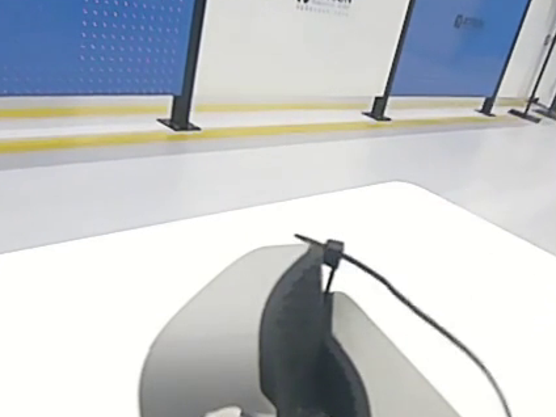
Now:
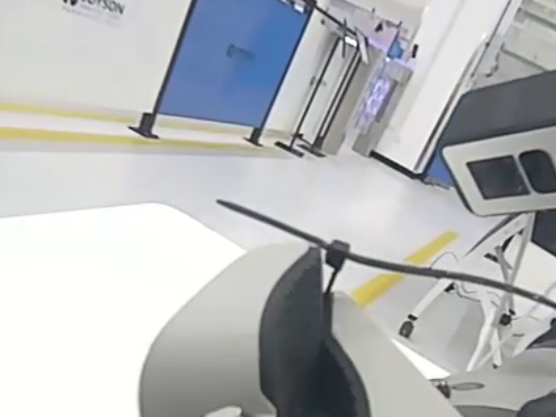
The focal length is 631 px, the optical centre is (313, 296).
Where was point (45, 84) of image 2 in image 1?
[282, 81]
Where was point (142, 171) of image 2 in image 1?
[377, 153]
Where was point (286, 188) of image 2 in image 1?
[523, 157]
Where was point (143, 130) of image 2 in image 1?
[376, 114]
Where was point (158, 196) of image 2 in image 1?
[392, 176]
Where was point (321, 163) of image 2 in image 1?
out of view
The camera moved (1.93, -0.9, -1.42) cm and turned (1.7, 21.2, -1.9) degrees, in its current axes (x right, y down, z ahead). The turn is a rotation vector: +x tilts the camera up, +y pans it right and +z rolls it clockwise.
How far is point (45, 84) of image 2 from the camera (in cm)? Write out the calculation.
In image 1: (282, 81)
Lens distortion: too large to triangulate
Depth ≈ 276.9 cm
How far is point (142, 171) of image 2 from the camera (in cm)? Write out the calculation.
In image 1: (377, 153)
Lens distortion: small
Corrected for the turn = (377, 153) rotated by (-1.7, -21.2, 1.9) degrees = (144, 167)
Disparity in y = 167 - 171 = -4 px, too small to triangulate
Depth ≈ 298.1 cm
